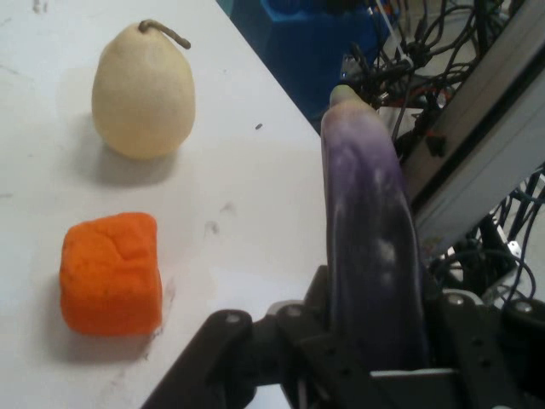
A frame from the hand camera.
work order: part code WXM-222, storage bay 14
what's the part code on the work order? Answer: the part code is WXM-222.
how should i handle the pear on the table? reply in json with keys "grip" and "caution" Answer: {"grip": "close gently around the rounded body", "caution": "don't squeeze hard or pull on the stem, since it could bruise or snap"}
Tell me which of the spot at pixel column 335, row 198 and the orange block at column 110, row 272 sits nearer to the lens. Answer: The spot at pixel column 335, row 198.
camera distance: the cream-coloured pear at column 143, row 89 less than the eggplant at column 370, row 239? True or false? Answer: False.
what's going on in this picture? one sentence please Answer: a dark gripper is holding a purple eggplant beside a white table with a pale pear and an orange block on it, with a tangle of cables in the background.
